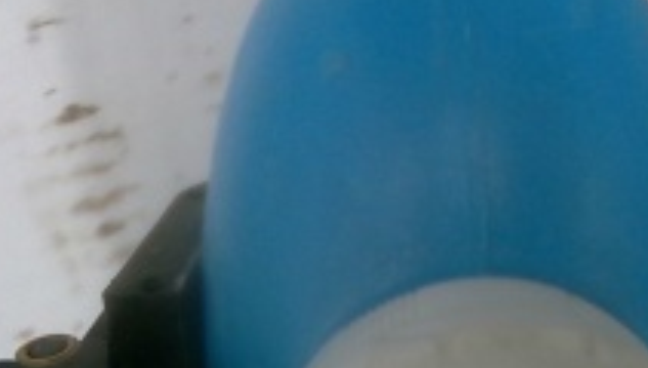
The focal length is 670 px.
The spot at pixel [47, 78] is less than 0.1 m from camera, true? no
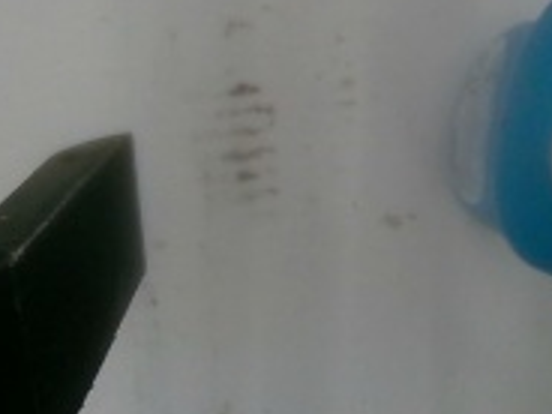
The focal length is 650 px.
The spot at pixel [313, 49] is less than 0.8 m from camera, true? yes
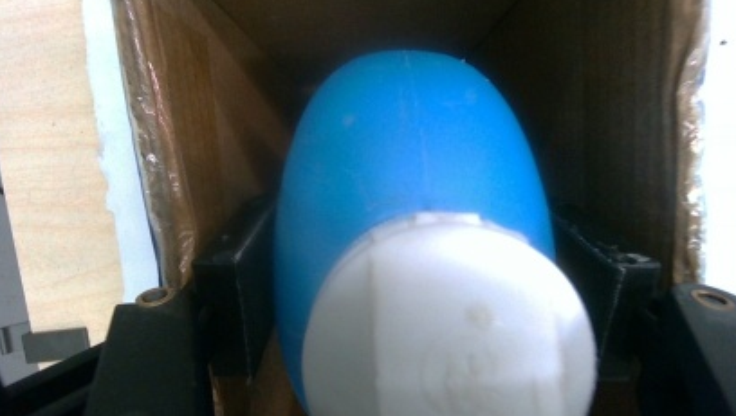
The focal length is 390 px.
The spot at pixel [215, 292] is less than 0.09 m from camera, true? yes
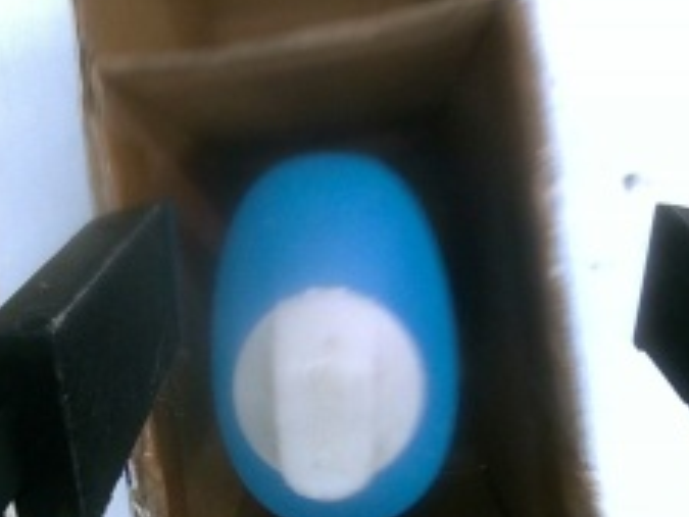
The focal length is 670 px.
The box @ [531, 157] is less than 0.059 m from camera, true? no
